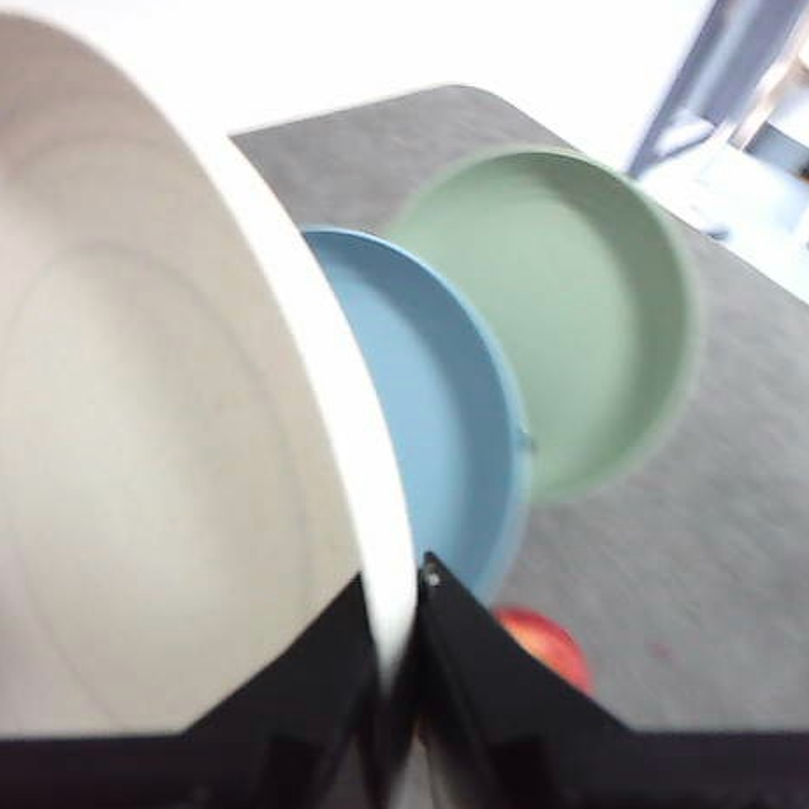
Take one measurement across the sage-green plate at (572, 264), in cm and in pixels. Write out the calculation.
Physical size ≈ 18.4 cm
Opposite edges: (486, 155), (649, 446)
Size in the image = √((649 − 486)² + (446 − 155)²) = 334 px
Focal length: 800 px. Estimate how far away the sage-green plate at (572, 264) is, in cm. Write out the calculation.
Distance from the camera = focal length × physical size / size in the image = 800 × 18.4 / 334 = 44.1 cm
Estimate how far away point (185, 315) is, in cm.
16.6
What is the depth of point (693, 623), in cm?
48.3
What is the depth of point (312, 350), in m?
0.099
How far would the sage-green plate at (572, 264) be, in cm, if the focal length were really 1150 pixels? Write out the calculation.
Distance from the camera = focal length × physical size / size in the image = 1150 × 18.4 / 334 = 63.4 cm
